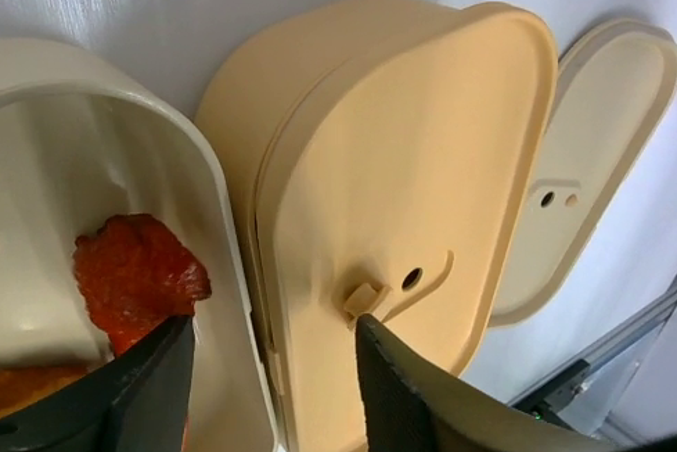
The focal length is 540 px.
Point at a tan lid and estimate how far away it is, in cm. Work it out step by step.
Pixel: (620, 72)
Edges: (494, 325), (644, 24)
Apparent size = sqrt((644 - 494)**2 + (325 - 24)**2) = 336 px
True size ~ 18.6 cm
Depth = focal length * true size / apparent size = 540 * 18.6 / 336 = 29.9 cm
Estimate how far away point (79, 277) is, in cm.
14.9
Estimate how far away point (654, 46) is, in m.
0.271
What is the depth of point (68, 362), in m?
0.180
